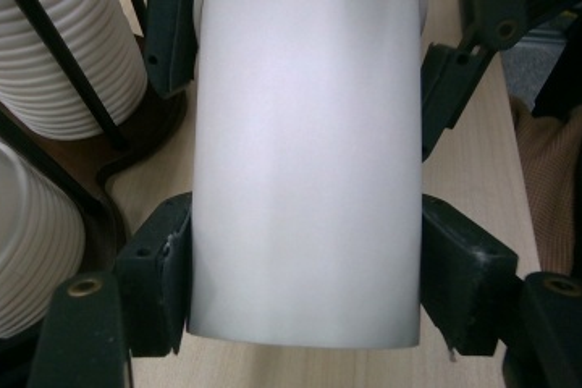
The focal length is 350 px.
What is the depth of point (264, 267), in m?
0.068
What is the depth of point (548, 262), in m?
0.223
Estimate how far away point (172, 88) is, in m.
0.116
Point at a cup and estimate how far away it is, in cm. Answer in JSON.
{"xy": [304, 170], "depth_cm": 6.9}
